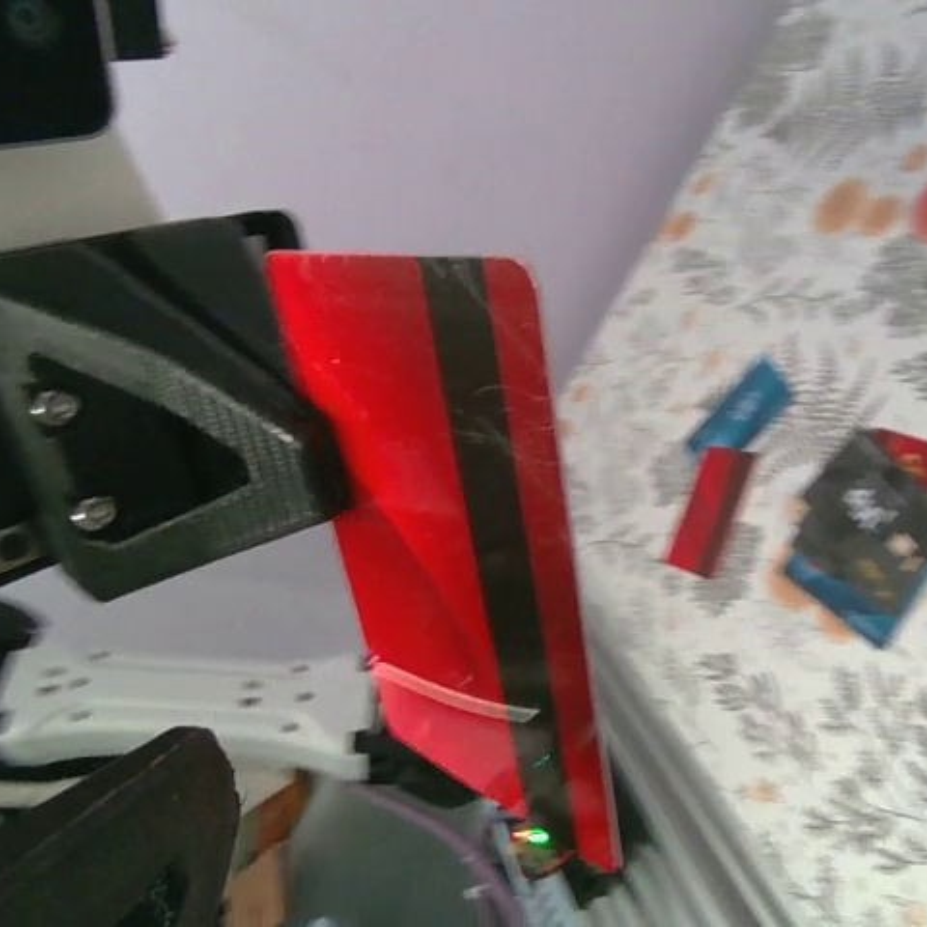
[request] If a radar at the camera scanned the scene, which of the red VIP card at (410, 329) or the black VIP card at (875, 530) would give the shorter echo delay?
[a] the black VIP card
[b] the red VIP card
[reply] [b]
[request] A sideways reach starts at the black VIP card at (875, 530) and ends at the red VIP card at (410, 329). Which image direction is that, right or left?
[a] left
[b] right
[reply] [a]
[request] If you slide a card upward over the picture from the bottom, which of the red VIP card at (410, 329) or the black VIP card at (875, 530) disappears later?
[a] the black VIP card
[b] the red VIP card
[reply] [b]
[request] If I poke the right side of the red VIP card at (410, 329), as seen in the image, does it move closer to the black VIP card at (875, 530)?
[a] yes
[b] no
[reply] [b]
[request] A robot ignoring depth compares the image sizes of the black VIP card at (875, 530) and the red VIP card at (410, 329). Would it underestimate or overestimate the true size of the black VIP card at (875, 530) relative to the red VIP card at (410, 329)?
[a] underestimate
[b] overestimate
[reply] [a]
